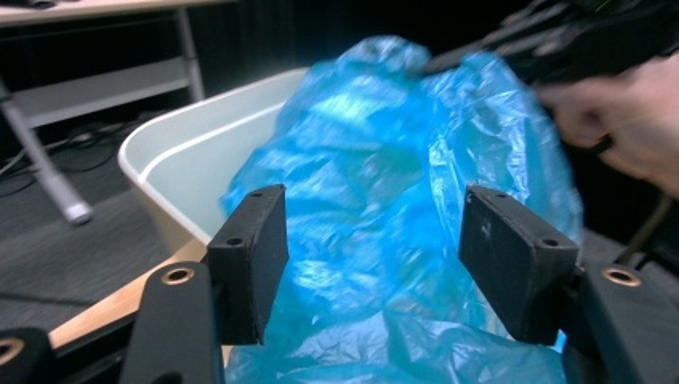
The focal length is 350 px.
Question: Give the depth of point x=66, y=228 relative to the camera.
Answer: Approx. 1.31 metres

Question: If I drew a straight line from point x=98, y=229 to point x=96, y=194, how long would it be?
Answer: Approx. 0.23 metres

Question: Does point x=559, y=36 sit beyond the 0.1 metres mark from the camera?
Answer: Yes

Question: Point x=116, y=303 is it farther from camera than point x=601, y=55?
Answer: Yes

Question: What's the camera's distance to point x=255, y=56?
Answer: Approx. 2.33 metres

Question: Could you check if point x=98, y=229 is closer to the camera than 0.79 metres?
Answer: No

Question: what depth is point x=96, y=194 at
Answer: Approx. 1.47 metres

